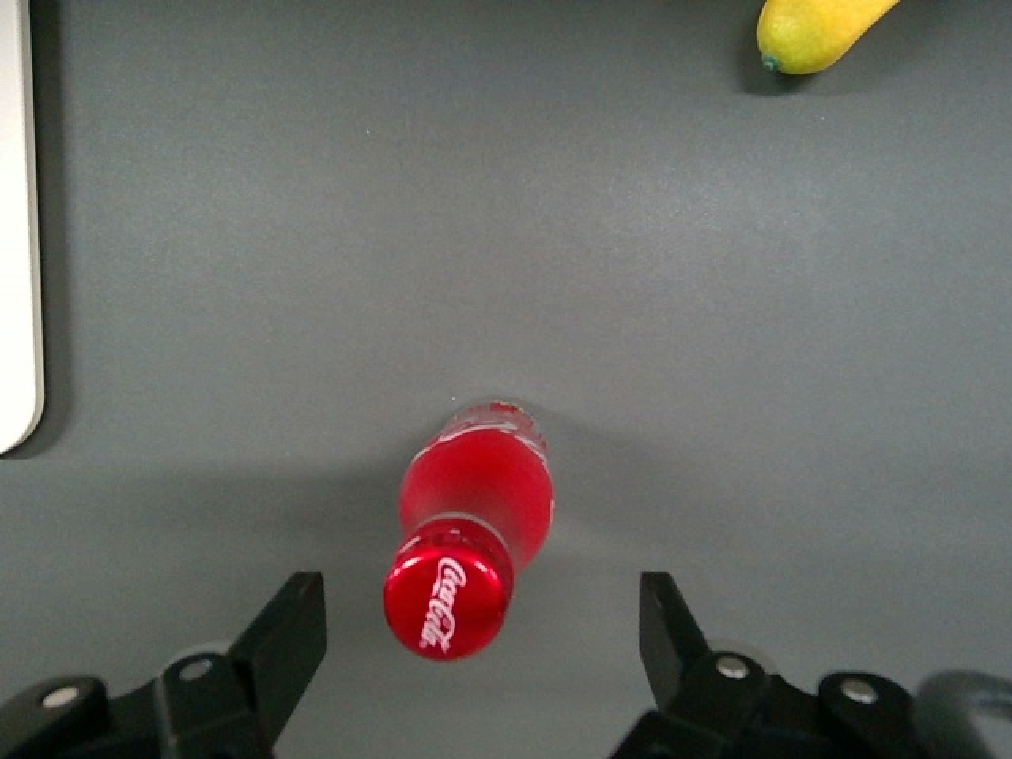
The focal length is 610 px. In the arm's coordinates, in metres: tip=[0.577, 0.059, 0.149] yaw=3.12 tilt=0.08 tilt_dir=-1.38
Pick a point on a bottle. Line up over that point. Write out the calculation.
Bottle: at (475, 505)
Where the gripper would land: (475, 589)
Error right in the image ≈ 0.001 m
Error up in the image ≈ 0.024 m
Image right, in the arm's axes = (cos(yaw), sin(yaw)) = (cos(3.12), sin(3.12)) = (-1.000, 0.022)
Image up, in the arm's axes = (-sin(yaw), cos(yaw)) = (-0.022, -1.000)
Move = error right × image right + error up × image up = 0.001 × (-1.000, 0.022) + 0.024 × (-0.022, -1.000) = (-0.002, -0.024) m
Goal = tip + move = (0.577, 0.059) + (-0.002, -0.024) = (0.575, 0.035) m
Length of the move = √((-0.002)² + (-0.024)²) = 0.024 m
Lined up before the move (within 0.02 m)? 0.024 ≥ 0.02, so no
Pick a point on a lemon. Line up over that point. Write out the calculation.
Lemon: at (823, 29)
Where the gripper would land: (475, 589)
Error right in the image ≈ 0.143 m
Error up in the image ≈ 0.195 m
Image right, in the arm's axes = (cos(yaw), sin(yaw)) = (cos(3.12), sin(3.12)) = (-1.000, 0.022)
Image up, in the arm's axes = (-sin(yaw), cos(yaw)) = (-0.022, -1.000)
Move = error right × image right + error up × image up = 0.143 × (-1.000, 0.022) + 0.195 × (-0.022, -1.000) = (-0.147, -0.192) m
Goal = tip + move = (0.577, 0.059) + (-0.147, -0.192) = (0.430, -0.133) m
Length of the move = √((-0.147)² + (-0.192)²) = 0.242 m
Lined up before the move (within 0.02 m)? 0.242 ≥ 0.02, so no
